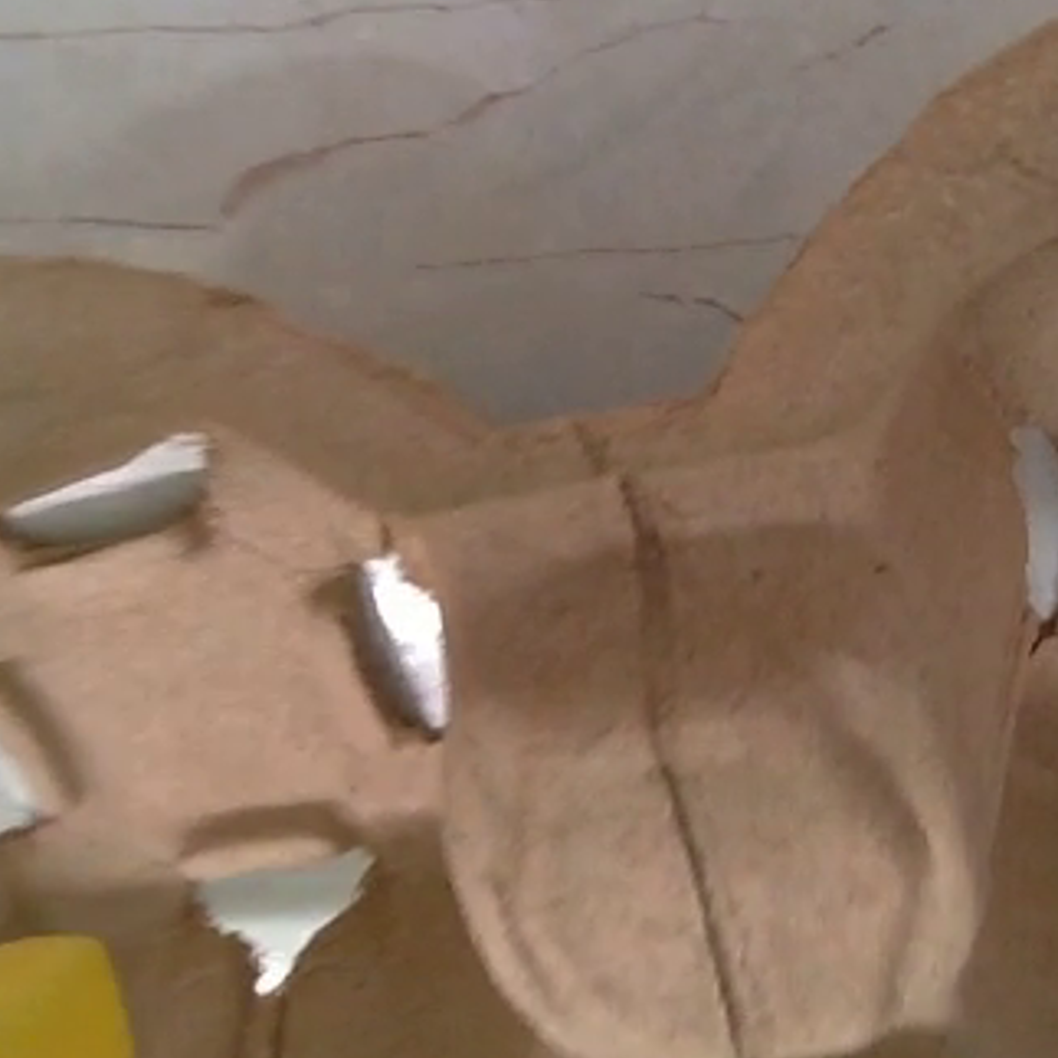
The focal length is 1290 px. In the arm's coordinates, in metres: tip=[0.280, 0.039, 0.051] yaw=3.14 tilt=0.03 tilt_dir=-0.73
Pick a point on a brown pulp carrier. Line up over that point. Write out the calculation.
Brown pulp carrier: pixel (673, 807)
Spot straight below the gripper: (644, 1000)
Gap right in the image ~ 0.002 m
Gap up in the image ~ 0.018 m
Image right, in the arm's axes = (cos(yaw), sin(yaw)) = (cos(3.14), sin(3.14)) = (-1.000, 0.002)
Image up, in the arm's axes = (-sin(yaw), cos(yaw)) = (-0.002, -1.000)
Move = gap right * image right + gap up * image up = 0.002 * (-1.000, 0.002) + 0.018 * (-0.002, -1.000) = (-0.002, -0.018) m
Goal = tip + move = (0.280, 0.039) + (-0.002, -0.018) = (0.278, 0.021) m
Distance to move = sqrt((-0.002)**2 + (-0.018)**2) = 0.018 m
Lined up to begin with (within 0.02 m)? 0.018 < 0.02, so yes
